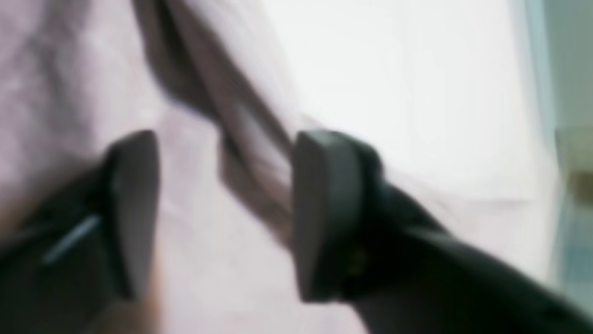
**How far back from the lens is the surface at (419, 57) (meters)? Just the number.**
0.287

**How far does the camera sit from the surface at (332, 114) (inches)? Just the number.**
8.4

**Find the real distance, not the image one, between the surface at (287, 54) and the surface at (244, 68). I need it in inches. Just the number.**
1.5

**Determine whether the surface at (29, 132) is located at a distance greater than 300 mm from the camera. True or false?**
False.

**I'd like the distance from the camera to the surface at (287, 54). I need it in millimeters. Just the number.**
187

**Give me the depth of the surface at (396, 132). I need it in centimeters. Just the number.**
26.5

